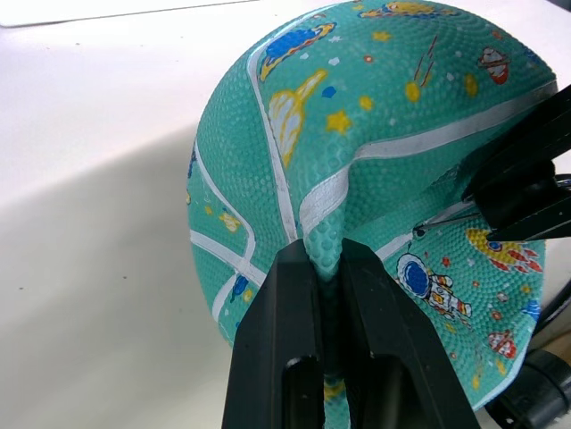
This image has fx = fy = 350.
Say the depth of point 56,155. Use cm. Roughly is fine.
Roughly 25 cm from the viewpoint.
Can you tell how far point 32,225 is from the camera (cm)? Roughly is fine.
Roughly 22 cm from the viewpoint.
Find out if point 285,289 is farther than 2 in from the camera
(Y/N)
Y
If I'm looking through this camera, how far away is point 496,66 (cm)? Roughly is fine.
Close to 10 cm.
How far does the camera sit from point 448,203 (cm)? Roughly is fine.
The camera is 15 cm from point 448,203.
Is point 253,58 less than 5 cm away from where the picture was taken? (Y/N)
N
